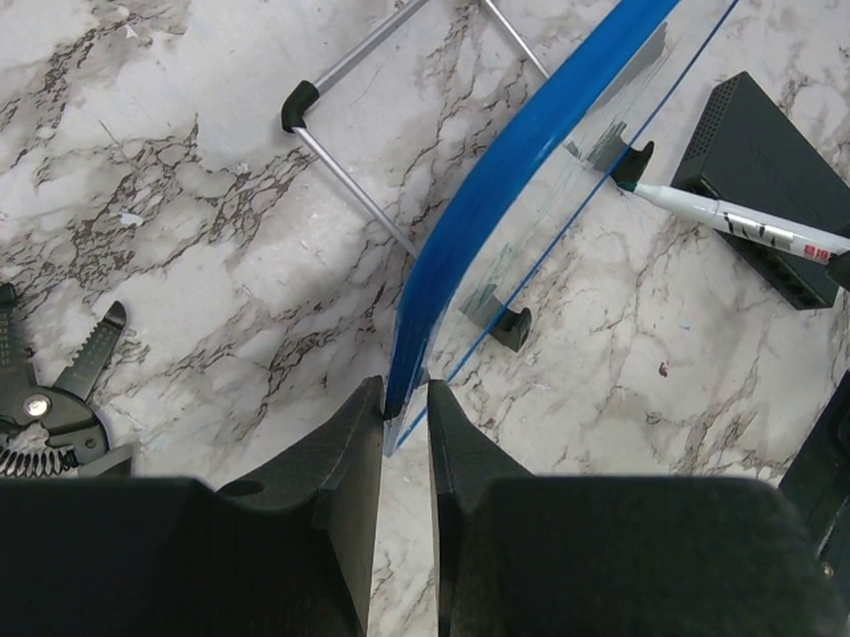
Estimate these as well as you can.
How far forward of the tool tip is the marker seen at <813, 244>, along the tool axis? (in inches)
2.2 inches
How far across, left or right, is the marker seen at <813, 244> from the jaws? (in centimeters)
14.0 centimeters to the right
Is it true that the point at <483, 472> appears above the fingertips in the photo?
No
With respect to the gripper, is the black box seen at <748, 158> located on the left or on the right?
Right
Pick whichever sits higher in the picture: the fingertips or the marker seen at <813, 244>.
The marker seen at <813, 244>
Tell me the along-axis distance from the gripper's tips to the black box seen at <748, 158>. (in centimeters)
23.5 centimeters
